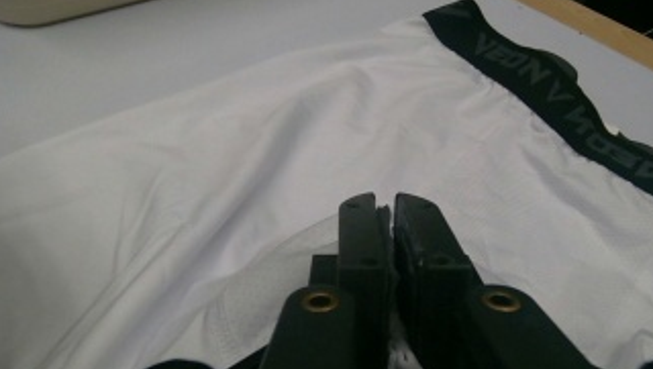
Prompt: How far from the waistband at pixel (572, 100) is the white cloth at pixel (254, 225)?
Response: 8.1 inches

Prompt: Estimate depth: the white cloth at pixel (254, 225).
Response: 8.4 inches

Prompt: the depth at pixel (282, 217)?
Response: 8.6 inches

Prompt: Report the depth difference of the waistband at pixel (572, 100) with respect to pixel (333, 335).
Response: 8.1 inches

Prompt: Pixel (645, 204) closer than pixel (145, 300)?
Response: no

